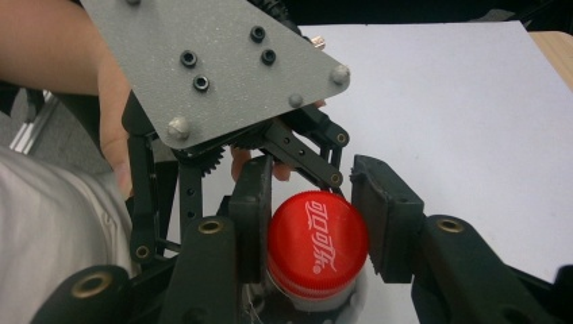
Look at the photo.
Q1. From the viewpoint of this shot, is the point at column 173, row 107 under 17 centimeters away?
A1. yep

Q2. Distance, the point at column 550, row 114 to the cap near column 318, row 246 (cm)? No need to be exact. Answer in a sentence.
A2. The cap near column 318, row 246 lies at a distance from the point at column 550, row 114 of about 42 centimeters.

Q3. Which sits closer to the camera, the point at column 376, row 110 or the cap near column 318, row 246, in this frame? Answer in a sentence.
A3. The point at column 376, row 110 and the cap near column 318, row 246 differ in depth, and the closer of them is the cap near column 318, row 246.

